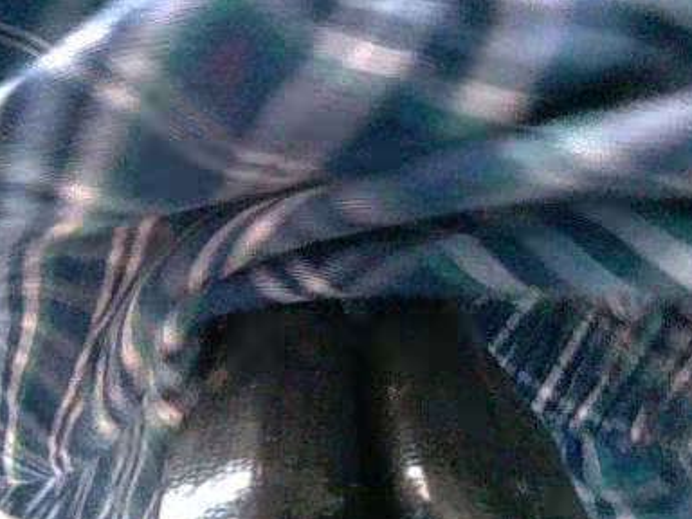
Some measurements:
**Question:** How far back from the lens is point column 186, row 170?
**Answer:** Around 69 mm

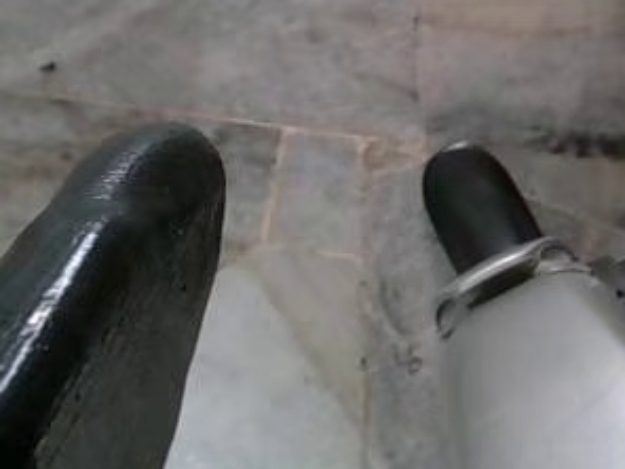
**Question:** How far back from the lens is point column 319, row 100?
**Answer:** Around 652 mm

